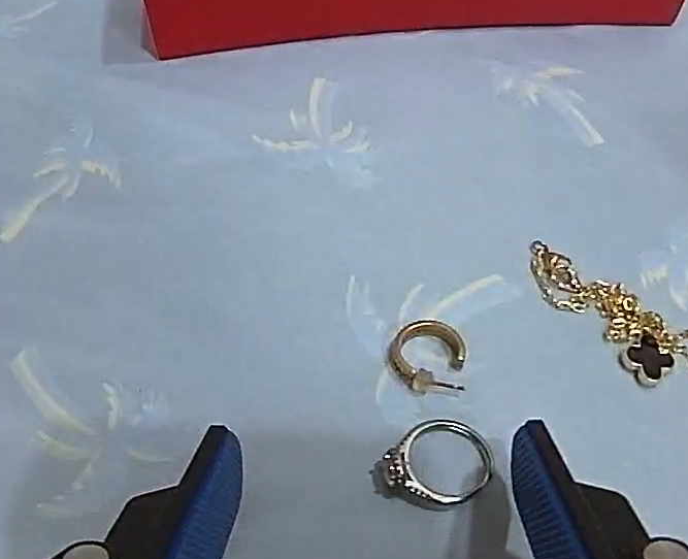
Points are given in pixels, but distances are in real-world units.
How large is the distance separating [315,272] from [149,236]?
4.9 cm

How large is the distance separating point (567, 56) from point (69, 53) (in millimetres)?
207

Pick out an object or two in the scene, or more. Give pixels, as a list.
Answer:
- silver ring (436,464)

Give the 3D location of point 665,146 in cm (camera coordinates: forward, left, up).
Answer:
(20.4, -11.6, 4.8)

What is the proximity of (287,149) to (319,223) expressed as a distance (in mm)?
35

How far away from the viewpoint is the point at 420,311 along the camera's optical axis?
158 millimetres

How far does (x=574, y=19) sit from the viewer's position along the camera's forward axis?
0.249m

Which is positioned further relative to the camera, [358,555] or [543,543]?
[358,555]

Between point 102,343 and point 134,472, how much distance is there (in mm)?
37

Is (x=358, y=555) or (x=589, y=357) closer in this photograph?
(x=358, y=555)

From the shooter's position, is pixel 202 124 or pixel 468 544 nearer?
pixel 468 544

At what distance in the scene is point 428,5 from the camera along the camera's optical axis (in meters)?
0.234

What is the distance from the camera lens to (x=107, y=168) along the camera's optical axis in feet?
0.627

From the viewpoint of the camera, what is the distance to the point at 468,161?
0.195 m

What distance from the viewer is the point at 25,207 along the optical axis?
18.1cm

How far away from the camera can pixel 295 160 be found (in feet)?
0.635

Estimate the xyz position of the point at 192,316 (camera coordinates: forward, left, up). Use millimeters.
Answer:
(156, 38, -9)

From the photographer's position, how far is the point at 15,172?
0.626 feet
